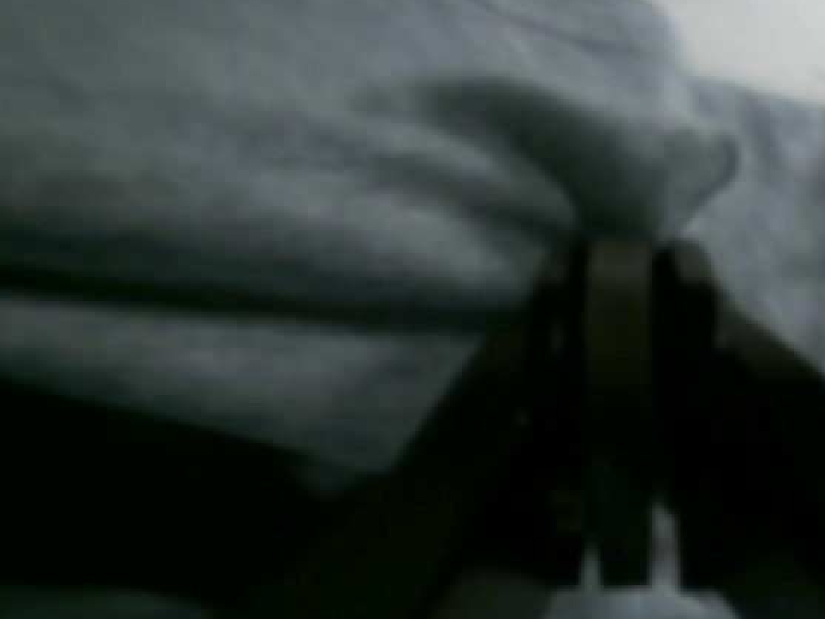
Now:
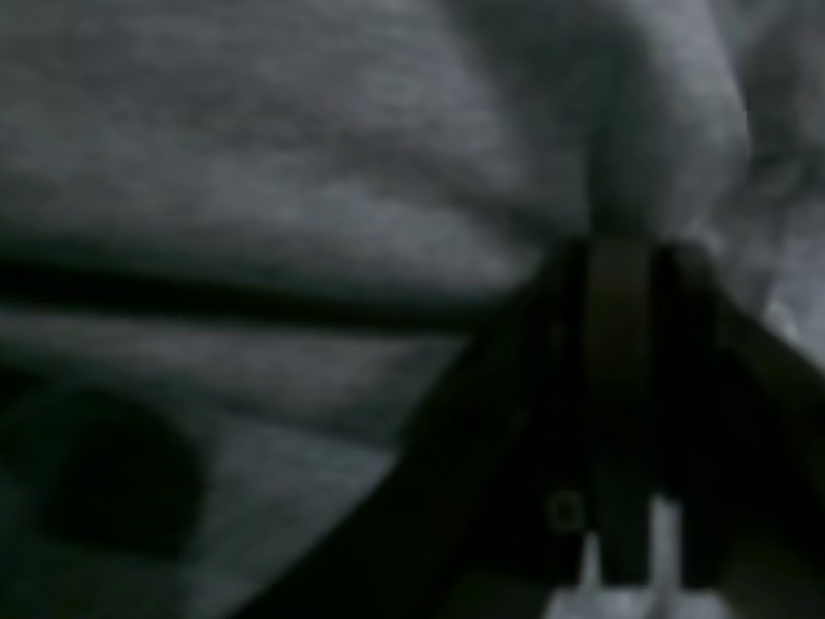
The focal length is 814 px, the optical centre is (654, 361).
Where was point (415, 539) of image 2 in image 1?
on the gripper
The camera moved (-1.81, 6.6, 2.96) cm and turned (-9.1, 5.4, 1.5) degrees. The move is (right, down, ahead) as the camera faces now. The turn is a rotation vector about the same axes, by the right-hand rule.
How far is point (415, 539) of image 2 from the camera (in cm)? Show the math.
Same point in image 1: it moves with the camera, so can't triangulate
Depth ≈ 6.7 cm
